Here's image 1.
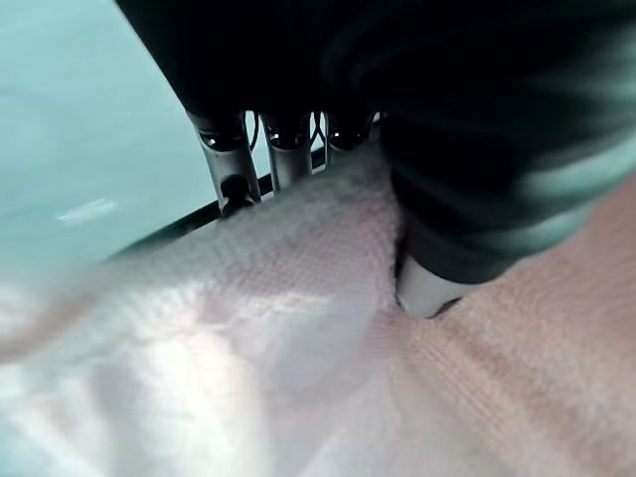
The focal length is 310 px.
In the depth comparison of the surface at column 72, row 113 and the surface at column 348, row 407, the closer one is the surface at column 348, row 407.
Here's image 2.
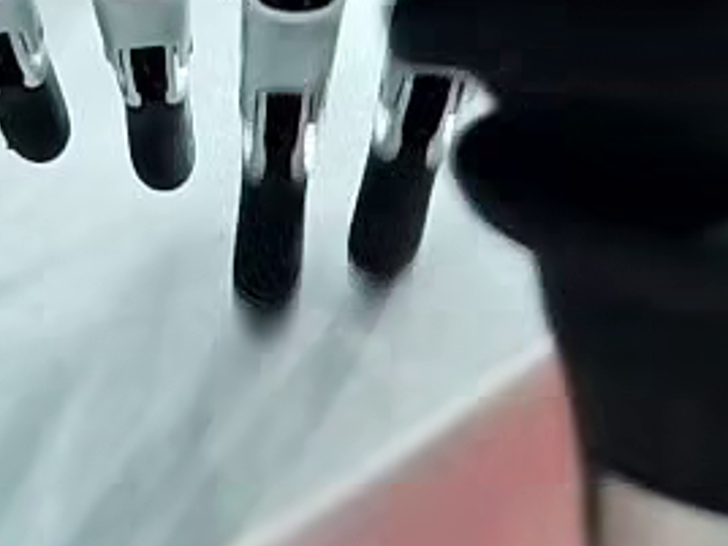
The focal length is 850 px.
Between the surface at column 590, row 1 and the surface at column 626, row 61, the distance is 0.4 cm.
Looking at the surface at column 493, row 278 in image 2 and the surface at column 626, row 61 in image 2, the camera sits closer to the surface at column 626, row 61 in image 2.
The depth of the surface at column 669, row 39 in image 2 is 5.4 cm.
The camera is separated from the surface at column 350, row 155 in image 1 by 12.4 cm.
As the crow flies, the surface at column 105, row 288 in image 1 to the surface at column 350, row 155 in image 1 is 13.5 cm.
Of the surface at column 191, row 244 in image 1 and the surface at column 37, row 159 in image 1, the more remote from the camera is the surface at column 37, row 159 in image 1.
